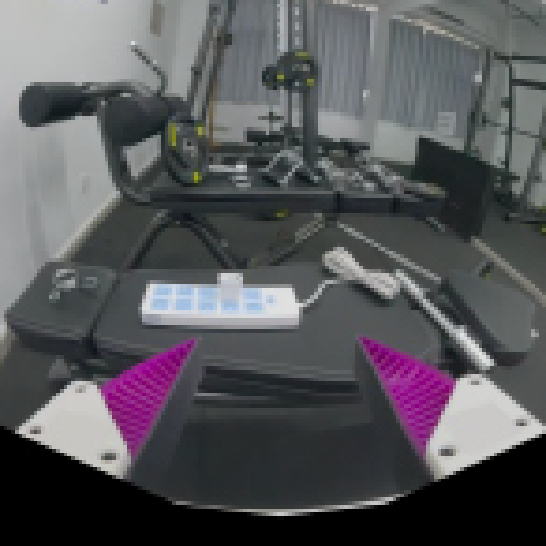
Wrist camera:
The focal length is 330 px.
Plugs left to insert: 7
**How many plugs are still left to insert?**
7 plugs

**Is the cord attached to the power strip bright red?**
No, the cord is white.

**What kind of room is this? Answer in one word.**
Gym

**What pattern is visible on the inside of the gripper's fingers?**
Parallel ridges

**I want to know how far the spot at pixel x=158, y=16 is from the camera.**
It's about 222 centimetres away.

